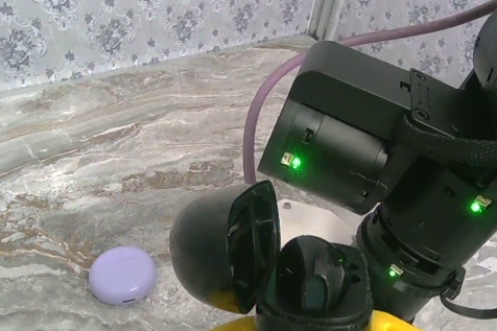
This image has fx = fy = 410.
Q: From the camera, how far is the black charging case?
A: 6.7 cm
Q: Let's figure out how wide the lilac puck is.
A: 5.0 cm
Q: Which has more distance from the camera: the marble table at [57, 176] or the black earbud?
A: the marble table
